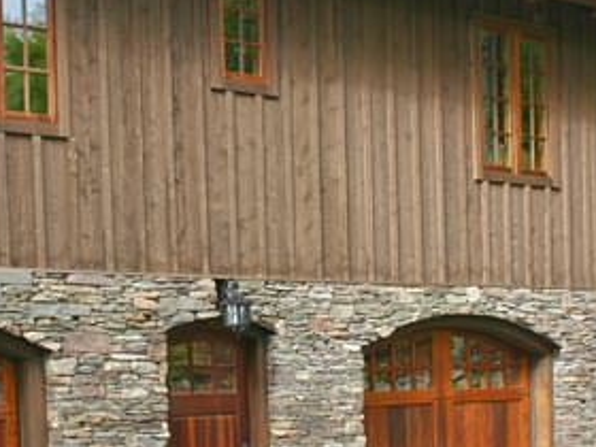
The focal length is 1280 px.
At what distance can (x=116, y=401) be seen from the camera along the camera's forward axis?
34.0 ft

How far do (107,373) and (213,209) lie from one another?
1784mm

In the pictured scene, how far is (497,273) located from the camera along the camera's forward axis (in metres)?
13.6

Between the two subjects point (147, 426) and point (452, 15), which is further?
point (452, 15)

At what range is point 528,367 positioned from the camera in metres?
14.3

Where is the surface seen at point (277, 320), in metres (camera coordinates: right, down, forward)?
(-0.18, 0.87, 11.54)

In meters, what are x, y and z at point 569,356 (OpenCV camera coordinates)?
(2.98, 1.46, 14.22)

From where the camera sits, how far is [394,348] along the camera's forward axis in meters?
13.0

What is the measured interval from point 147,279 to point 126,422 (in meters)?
1.18

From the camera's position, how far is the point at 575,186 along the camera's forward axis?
14436 millimetres

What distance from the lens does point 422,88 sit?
1297 centimetres

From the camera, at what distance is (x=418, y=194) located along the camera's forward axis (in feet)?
42.2

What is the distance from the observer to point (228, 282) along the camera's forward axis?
11.2 metres

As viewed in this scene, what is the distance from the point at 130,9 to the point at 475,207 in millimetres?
4527

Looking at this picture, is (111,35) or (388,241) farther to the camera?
(388,241)

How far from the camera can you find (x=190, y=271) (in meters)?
11.0

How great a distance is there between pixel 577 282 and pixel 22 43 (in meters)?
7.17

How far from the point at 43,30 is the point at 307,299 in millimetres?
3495

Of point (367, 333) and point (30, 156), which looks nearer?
point (30, 156)

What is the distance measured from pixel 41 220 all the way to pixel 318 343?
309cm

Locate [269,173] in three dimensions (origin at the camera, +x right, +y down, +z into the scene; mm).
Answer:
(-262, -455, 11639)
